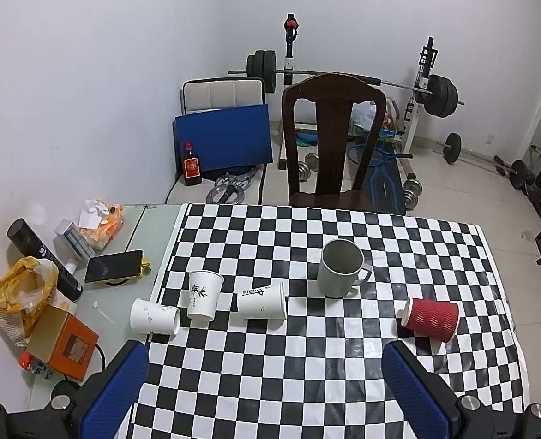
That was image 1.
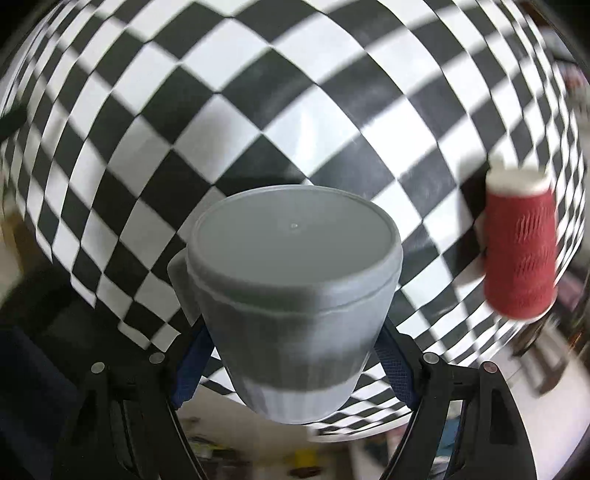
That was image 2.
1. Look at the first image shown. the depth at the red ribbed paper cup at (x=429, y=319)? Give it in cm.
46.8 centimetres
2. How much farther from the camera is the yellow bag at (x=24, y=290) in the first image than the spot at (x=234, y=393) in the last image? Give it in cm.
12.6 centimetres
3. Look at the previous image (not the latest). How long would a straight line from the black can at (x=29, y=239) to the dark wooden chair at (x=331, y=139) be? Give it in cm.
108.3 centimetres
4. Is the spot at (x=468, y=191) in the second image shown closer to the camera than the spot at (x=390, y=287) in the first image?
yes
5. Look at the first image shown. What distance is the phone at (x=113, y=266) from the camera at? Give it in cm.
61.5 centimetres
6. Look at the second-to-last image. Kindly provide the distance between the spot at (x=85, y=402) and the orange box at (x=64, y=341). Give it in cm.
50.7 centimetres
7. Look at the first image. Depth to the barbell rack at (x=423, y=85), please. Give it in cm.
174.5 centimetres
